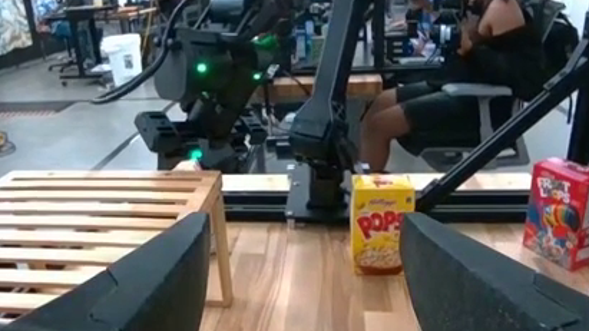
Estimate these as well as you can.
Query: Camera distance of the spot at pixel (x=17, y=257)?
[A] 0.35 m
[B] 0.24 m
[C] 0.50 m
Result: [A] 0.35 m
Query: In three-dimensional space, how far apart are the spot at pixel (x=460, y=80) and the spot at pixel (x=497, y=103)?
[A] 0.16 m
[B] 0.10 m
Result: [A] 0.16 m
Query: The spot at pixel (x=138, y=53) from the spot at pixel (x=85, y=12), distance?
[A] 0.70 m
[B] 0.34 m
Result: [A] 0.70 m
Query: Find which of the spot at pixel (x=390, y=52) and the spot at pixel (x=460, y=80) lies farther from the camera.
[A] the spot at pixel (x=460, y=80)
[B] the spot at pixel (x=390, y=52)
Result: [B] the spot at pixel (x=390, y=52)
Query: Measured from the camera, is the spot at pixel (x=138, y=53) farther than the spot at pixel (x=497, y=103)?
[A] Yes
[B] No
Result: [A] Yes
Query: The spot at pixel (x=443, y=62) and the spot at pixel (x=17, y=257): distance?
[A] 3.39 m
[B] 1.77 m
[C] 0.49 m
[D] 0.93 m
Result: [B] 1.77 m
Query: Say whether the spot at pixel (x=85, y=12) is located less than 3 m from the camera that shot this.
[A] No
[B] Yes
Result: [A] No
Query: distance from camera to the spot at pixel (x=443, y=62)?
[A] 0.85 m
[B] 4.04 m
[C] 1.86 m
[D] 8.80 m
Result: [C] 1.86 m
